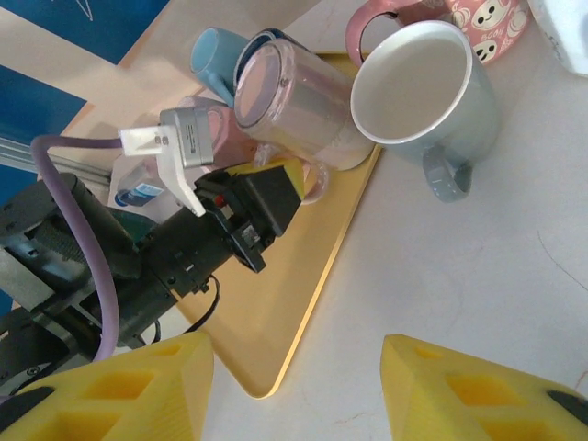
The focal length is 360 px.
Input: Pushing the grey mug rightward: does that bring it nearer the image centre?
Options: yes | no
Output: no
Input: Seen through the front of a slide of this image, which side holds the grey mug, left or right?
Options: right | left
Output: right
